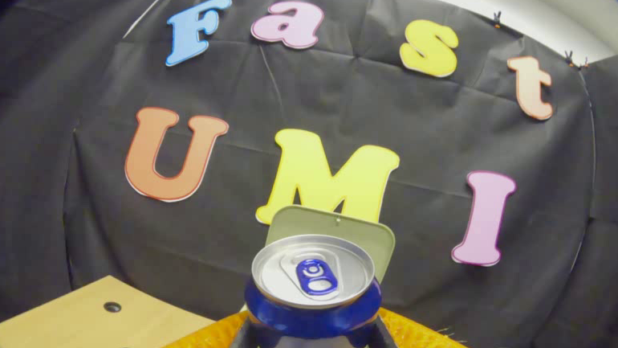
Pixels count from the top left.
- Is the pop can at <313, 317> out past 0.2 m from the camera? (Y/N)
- N.
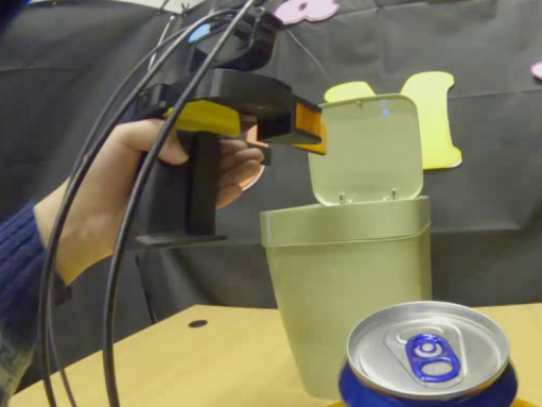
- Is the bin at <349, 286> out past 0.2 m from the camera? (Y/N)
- Y.
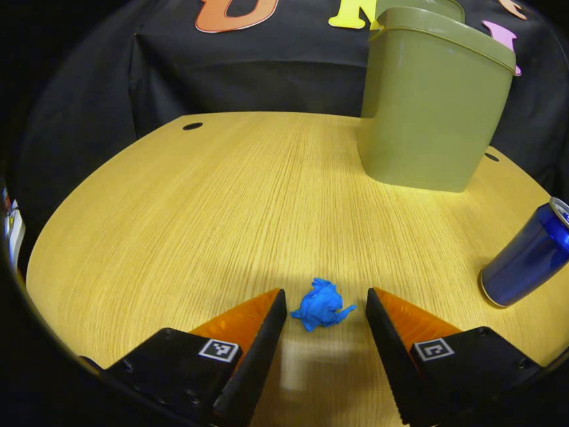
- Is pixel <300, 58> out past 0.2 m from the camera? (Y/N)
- Y.
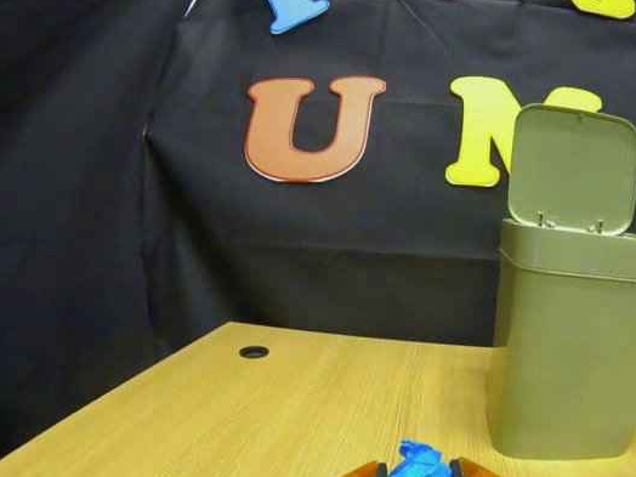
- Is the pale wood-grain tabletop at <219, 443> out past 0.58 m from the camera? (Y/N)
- N.
